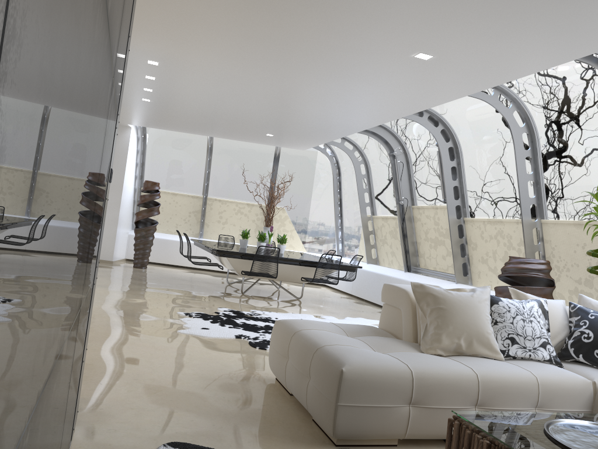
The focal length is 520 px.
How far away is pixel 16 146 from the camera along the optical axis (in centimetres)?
45

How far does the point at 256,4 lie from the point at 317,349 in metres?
2.69

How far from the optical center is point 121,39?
6.16 feet

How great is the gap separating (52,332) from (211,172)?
11.4 metres

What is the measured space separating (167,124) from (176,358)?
6688mm

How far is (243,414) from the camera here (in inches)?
127

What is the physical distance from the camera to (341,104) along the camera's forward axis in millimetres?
6756

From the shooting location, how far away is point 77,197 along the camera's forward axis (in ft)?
3.52

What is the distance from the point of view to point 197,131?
10361 mm

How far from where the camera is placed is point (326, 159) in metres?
12.1

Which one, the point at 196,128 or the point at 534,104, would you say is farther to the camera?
the point at 196,128

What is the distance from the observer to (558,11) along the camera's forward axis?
3.54 meters

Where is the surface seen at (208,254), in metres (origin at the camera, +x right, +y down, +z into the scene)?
(-2.11, 0.70, 12.02)

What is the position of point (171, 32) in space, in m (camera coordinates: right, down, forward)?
(-1.22, -1.84, 4.96)

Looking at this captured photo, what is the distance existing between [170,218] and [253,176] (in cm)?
222

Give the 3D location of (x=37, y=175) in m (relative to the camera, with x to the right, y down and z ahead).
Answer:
(-0.29, -0.05, 0.57)

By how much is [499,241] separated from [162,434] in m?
5.75

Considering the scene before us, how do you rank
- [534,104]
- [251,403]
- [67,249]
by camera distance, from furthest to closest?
1. [534,104]
2. [251,403]
3. [67,249]

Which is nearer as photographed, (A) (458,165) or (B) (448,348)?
(B) (448,348)

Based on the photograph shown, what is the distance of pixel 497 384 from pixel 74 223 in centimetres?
285

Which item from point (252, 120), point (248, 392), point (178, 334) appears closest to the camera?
point (248, 392)

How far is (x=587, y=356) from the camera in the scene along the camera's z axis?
371cm
